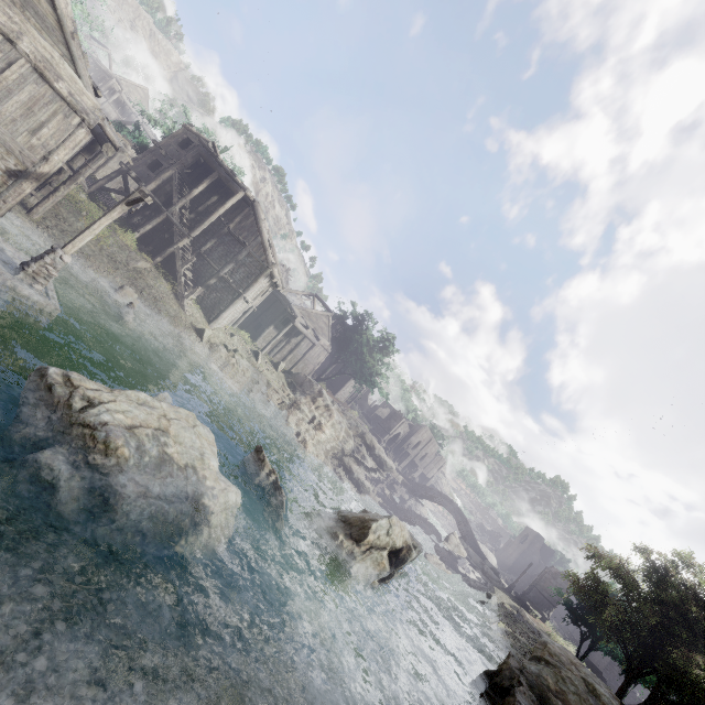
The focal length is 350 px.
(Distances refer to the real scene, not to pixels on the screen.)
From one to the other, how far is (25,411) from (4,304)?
235 inches

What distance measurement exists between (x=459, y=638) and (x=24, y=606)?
21.5m

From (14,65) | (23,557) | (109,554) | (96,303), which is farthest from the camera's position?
(96,303)

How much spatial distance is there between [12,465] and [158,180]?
24.8 metres

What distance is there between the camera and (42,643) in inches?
207

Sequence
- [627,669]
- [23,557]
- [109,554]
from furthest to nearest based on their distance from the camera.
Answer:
[627,669]
[109,554]
[23,557]

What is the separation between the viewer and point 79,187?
25219 mm

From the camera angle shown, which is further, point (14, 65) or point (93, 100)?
point (93, 100)

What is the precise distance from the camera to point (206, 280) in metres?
27.4

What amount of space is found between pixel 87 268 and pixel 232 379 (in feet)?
34.5

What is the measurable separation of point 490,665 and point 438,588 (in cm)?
729

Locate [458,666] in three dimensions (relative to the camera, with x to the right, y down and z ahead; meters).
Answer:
(4.91, 14.54, 16.30)

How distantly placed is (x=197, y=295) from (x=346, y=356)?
24.3 metres

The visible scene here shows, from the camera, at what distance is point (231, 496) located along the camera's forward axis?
443 inches

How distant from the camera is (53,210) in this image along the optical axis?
18859 mm

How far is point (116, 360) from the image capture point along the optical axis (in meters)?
14.5

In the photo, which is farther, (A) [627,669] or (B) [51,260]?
(A) [627,669]

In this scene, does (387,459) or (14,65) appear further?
(387,459)

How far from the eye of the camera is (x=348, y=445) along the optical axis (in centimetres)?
4066

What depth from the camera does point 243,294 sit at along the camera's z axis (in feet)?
88.5

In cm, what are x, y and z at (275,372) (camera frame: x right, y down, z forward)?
(-741, 197, 3412)

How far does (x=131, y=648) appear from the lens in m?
6.21

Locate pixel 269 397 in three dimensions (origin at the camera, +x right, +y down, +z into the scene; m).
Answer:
(-7.00, 3.76, 29.69)
